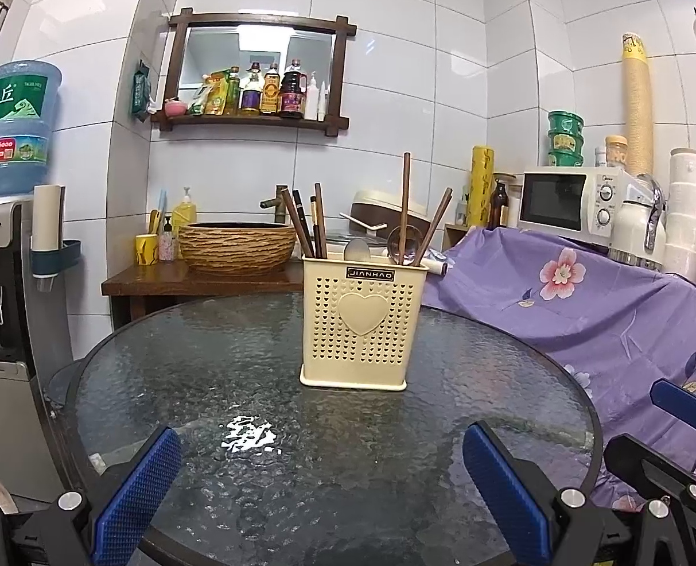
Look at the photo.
[request] Depth to the spot at (x=348, y=130), please.
[reply] 5 ft
[request] If I'm looking through this camera, how far away is the spot at (x=524, y=365)?
[reply] 2 ft
[request] Tell me the distance between the spot at (x=524, y=365) and the spot at (x=348, y=130).
[reply] 4 ft
[request] Where along the depth axis is the spot at (x=323, y=185), counting from the camera?
[reply] 5 ft
[request] How far does the camera sit from the spot at (x=380, y=154)?
[reply] 5 ft
